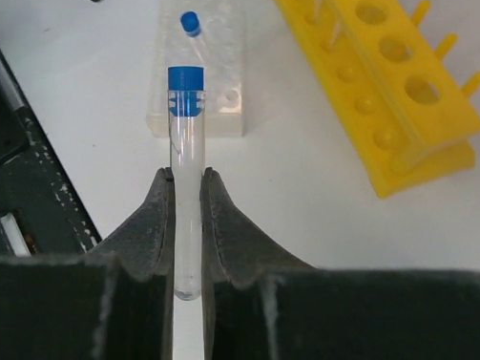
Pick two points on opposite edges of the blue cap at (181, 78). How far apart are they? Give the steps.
Actual size: about 1.2 cm
Edge pixels: (168, 78), (203, 78)
Size in the image = 203 - 168 = 35 px
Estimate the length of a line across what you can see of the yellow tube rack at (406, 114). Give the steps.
Actual size: about 9.7 cm
Edge pixels: (312, 67), (428, 5)
Size in the image = sqrt((428 - 312)^2 + (67 - 5)^2) = 132 px
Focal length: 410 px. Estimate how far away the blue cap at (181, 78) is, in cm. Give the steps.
Depth = focal length * actual size / size in the image = 410 * 1.2 / 35 = 14.1 cm
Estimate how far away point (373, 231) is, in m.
0.301
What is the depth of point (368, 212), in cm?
30.7
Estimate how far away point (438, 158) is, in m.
0.303
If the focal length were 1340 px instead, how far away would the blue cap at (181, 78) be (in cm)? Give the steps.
Depth = focal length * actual size / size in the image = 1340 * 1.2 / 35 = 45.9 cm
